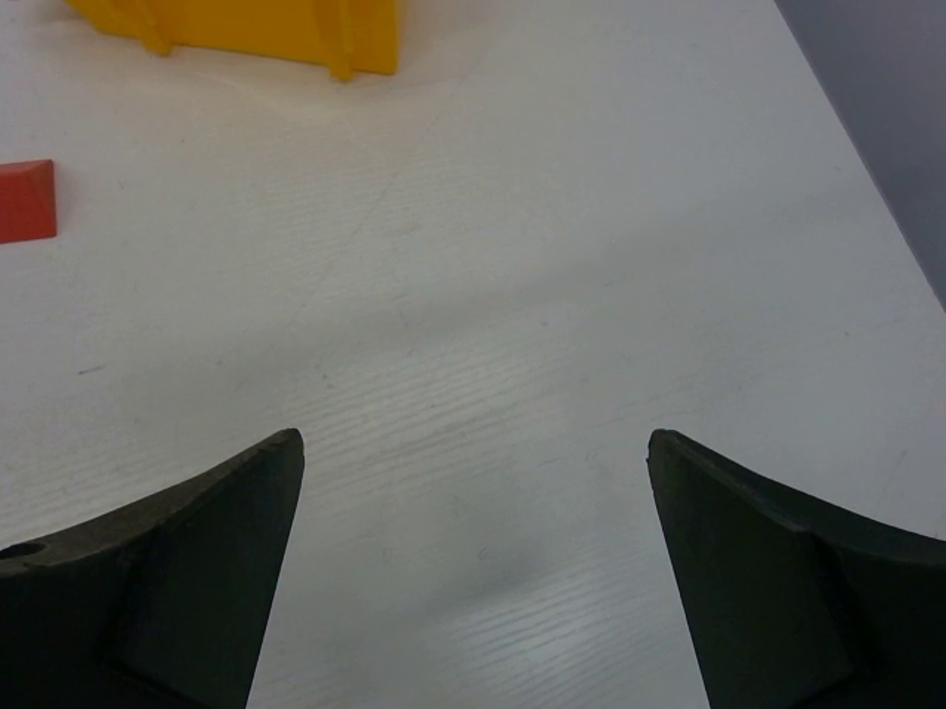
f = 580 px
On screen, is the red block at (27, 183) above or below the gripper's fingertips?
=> above
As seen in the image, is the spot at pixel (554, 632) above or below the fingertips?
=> below
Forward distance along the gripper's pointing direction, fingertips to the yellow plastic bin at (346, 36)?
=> 19.6 centimeters
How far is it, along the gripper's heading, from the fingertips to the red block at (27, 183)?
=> 13.0 centimeters
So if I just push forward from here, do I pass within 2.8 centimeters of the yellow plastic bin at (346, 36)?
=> no
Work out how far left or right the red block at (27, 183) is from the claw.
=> 19.1 centimeters to the left
